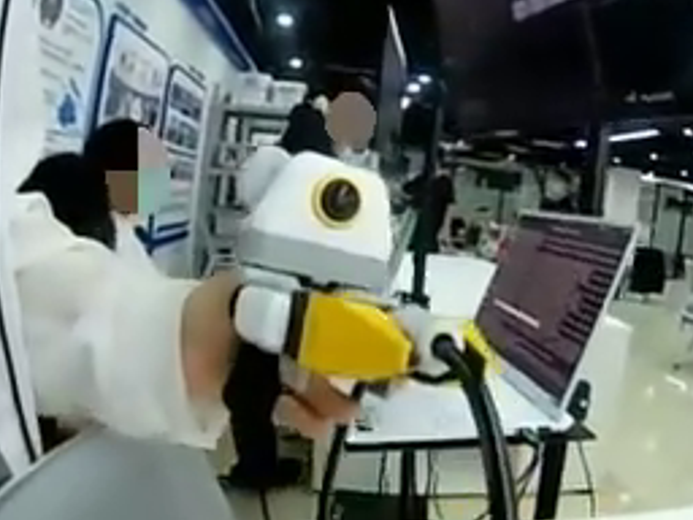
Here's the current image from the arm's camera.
### what is distance of the spot at pixel 634,453 to the camera
(Unit: cm) Roughly is fine.
259

### Give me the direct distance from the spot at pixel 261,125 to the spot at pixel 575,12. (Unit: cm) Roughly is fine.
468

### How much is the distance from the spot at pixel 39,283 to the spot at pixel 669,255 in cm? Roughly is fine.
602

### Depth check: is the spot at pixel 575,12 in front of the spot at pixel 669,255 from the camera's point of view?
yes

### How far away from the viewer does the spot at pixel 39,283 sit in cm? Roughly is fine.
33

